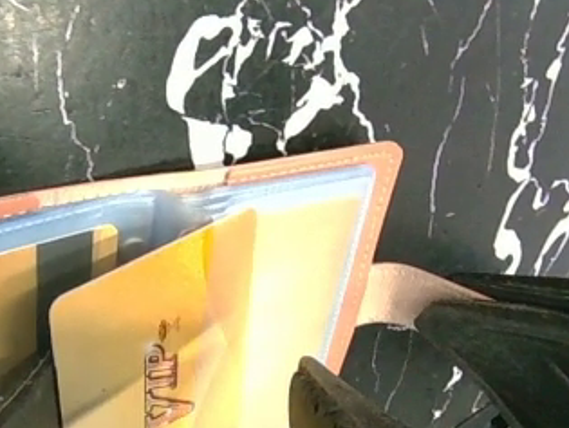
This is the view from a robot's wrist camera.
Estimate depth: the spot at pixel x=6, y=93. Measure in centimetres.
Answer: roughly 11.8 cm
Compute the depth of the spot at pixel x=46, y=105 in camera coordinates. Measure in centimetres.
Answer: roughly 12.4 cm
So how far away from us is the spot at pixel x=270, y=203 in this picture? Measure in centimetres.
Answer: roughly 16.3 cm
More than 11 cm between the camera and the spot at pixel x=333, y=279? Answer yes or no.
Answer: yes
